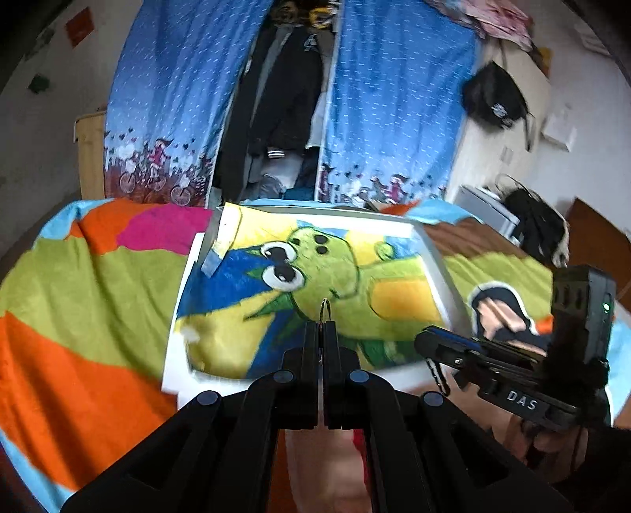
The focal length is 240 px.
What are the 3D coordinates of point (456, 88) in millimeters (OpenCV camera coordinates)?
(638, -811, 743)

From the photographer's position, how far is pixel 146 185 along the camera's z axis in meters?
0.840

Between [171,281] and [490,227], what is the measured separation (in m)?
0.863

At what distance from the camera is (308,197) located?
46.63 inches

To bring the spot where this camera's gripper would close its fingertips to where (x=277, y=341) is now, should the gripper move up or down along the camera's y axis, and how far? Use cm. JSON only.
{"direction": "down", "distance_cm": 5.1}

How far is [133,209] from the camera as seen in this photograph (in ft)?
1.379

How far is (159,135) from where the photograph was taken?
733 millimetres

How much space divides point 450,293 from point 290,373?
1.087ft

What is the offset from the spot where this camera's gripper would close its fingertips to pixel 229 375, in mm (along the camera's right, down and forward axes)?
(-91, 80, 93)

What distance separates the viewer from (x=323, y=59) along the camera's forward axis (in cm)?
76.9

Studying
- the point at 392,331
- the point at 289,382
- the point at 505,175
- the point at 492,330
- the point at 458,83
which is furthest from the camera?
the point at 505,175

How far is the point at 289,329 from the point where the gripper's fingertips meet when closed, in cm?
15.1

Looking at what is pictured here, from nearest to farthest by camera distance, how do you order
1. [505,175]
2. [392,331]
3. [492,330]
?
[392,331] → [492,330] → [505,175]

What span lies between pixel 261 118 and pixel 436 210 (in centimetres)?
72.3

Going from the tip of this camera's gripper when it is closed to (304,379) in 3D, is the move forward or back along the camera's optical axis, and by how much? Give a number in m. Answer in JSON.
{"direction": "back", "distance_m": 0.051}

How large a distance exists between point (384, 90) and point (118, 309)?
43.58 inches

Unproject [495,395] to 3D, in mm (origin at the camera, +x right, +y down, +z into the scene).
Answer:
(99, 72, 92)

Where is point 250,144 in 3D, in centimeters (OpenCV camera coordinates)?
(-27.0, -49.4, 87.3)

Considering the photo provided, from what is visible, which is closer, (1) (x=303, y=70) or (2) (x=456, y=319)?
(2) (x=456, y=319)

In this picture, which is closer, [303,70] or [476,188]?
[303,70]

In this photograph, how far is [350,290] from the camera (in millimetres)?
325

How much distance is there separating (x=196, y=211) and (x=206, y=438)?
1.715 ft

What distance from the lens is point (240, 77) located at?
0.681m

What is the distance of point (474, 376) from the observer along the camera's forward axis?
11.9 centimetres

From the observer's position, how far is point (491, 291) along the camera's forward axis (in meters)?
0.416

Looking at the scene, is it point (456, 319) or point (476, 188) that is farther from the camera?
point (476, 188)

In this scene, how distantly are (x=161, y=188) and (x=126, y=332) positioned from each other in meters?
0.888
